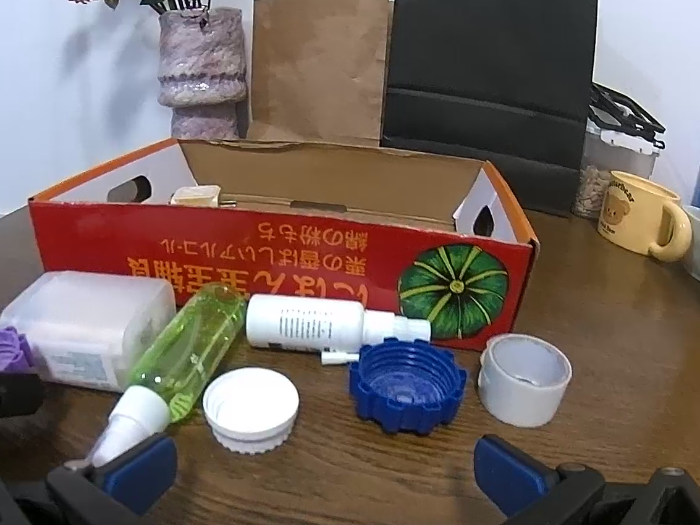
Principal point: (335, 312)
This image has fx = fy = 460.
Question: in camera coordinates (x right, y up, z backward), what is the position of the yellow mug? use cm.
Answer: (35.5, 12.3, -42.1)

